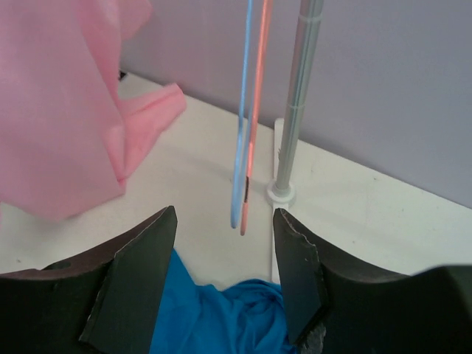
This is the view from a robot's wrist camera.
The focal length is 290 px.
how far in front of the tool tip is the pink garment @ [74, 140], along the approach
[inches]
About 9.3 in.
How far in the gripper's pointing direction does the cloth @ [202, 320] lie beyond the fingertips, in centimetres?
Roughly 2.3 cm ahead of the tips.
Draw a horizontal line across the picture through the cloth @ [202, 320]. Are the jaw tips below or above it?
In the picture, the jaw tips are above the cloth @ [202, 320].
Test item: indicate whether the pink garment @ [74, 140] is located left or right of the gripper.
For the pink garment @ [74, 140], it's left.
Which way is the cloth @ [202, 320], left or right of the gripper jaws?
Left.
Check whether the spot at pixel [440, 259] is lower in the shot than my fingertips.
Yes.
